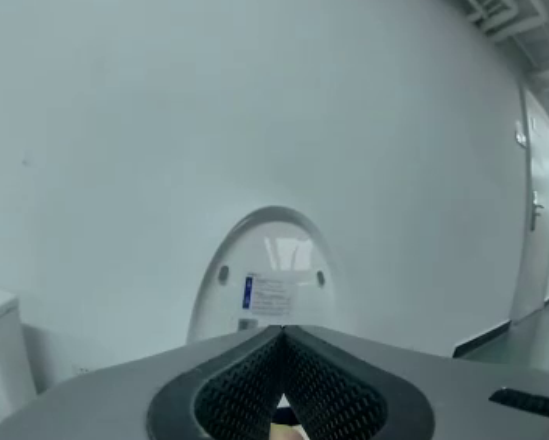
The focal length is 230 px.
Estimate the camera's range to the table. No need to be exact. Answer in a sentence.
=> I don't see any table in this image.
Find the lid. Give the pixel, then the depth in cm.
=> (271, 275), 59 centimetres
